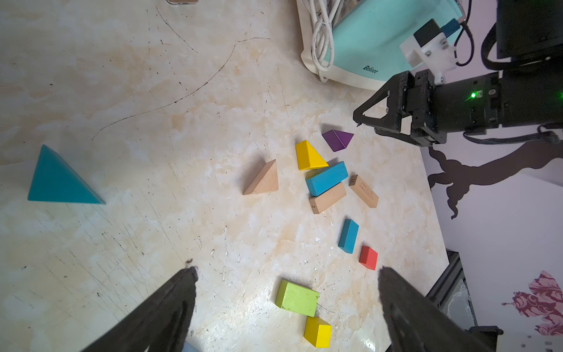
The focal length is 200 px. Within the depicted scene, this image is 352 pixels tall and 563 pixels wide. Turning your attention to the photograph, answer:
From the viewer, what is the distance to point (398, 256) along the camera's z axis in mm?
442

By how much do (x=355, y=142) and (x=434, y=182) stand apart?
1.379ft

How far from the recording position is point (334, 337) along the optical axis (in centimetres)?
30.8

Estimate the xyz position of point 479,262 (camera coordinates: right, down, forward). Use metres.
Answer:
(0.584, 0.262, 0.584)

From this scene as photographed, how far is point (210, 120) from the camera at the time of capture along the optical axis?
255 mm

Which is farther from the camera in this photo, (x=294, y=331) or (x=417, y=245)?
(x=417, y=245)

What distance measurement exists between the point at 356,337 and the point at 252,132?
362 millimetres

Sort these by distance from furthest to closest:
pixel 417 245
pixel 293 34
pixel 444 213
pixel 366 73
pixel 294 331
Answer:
pixel 444 213 > pixel 417 245 > pixel 366 73 > pixel 293 34 > pixel 294 331

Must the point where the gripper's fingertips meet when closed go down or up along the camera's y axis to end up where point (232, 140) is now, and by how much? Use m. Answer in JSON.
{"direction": "up", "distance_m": 0.087}

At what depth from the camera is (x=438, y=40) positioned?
0.25 metres

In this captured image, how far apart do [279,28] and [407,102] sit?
0.825ft

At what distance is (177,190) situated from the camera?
22.1cm

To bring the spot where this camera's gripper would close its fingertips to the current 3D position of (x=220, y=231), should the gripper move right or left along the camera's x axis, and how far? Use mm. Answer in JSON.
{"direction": "left", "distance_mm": 76}

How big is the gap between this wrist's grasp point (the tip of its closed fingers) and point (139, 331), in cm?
5.6

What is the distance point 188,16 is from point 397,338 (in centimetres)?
35.7

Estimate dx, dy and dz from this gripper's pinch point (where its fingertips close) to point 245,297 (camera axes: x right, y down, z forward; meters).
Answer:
(-0.047, 0.098, 0.148)

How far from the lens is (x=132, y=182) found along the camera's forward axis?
0.655 feet

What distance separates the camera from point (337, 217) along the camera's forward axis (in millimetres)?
355

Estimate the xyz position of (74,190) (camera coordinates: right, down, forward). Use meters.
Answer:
(-0.165, 0.017, 0.156)

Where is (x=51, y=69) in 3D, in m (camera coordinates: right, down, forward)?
(-0.213, -0.085, 0.180)

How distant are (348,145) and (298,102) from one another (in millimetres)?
140

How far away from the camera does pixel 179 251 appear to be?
0.698ft

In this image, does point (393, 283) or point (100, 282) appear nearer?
point (393, 283)

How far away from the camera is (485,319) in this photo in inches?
23.23

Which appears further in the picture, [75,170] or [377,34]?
[377,34]

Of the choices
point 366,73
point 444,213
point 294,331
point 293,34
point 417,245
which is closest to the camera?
point 294,331

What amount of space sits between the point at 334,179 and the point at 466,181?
0.51 m
